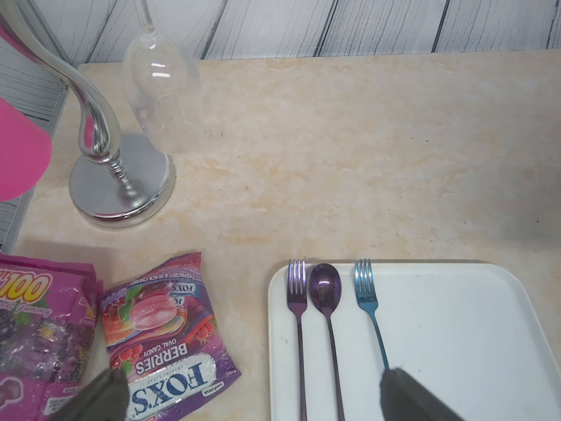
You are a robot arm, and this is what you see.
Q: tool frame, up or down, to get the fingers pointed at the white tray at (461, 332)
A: In the gripper's own frame, pointing straight at the white tray at (461, 332) requires the gripper to move down.
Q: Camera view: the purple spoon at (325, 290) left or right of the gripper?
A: My answer: right.
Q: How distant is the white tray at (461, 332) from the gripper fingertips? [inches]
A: Around 13.1 inches to the white tray at (461, 332).
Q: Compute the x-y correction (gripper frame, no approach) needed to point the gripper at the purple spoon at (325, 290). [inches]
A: Move 3.7 inches to the right and 4.7 inches down.
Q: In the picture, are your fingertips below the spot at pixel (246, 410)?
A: No.
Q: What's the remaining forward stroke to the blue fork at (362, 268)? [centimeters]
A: Around 20.8 centimeters to go.
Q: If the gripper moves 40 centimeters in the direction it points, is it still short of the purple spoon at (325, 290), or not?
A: No
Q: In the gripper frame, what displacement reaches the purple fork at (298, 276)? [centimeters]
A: In the tool frame, the offset from the fingertips to the purple fork at (298, 276) is 6.6 centimeters to the right, 11.3 centimeters down and 19.8 centimeters forward.
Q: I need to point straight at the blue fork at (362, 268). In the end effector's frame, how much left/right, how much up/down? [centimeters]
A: The in-plane displacement from the gripper axis to the blue fork at (362, 268) amounts to 14.6 centimeters to the right and 10.8 centimeters down.
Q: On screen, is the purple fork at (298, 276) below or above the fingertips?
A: In the image, the purple fork at (298, 276) is above the fingertips.
